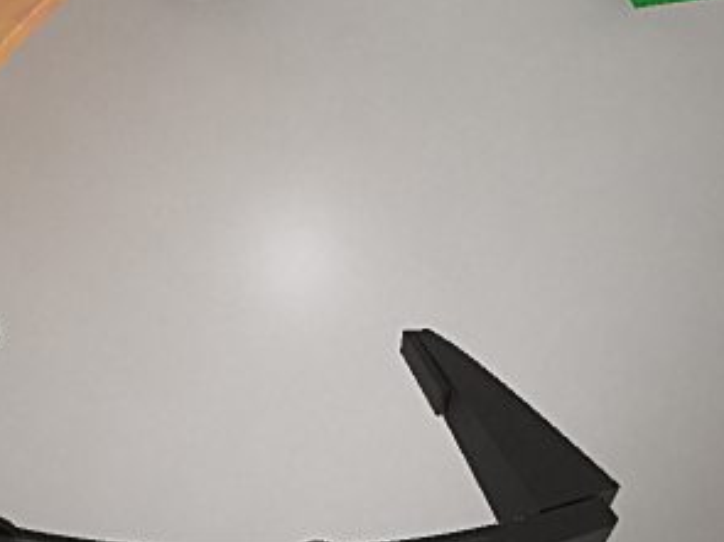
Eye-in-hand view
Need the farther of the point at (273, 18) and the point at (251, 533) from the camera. the point at (251, 533)
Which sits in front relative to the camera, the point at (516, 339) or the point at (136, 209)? the point at (136, 209)
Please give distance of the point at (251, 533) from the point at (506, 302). about 85.7cm
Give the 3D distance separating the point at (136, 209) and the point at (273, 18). about 44.6cm
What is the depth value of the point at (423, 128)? about 100.5cm
